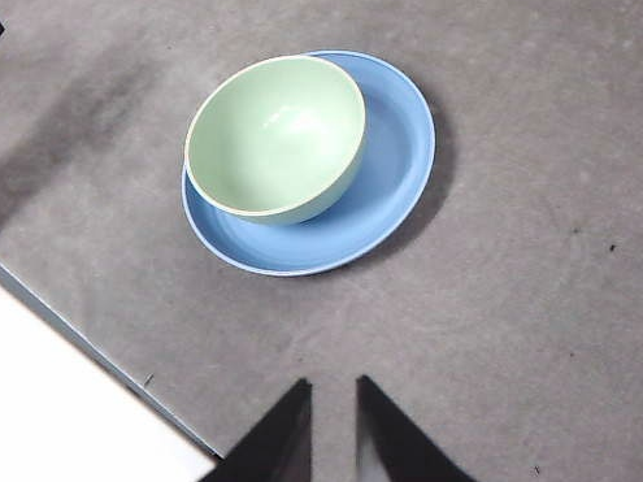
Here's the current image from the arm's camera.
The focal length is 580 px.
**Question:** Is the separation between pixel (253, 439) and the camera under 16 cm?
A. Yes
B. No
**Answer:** A

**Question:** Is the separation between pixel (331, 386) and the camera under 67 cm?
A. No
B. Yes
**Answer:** B

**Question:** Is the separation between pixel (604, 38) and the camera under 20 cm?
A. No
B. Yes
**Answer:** A

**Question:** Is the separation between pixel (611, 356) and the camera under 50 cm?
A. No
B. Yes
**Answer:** B

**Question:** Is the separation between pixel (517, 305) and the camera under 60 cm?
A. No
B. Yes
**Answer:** B

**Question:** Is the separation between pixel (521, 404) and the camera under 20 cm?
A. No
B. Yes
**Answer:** A

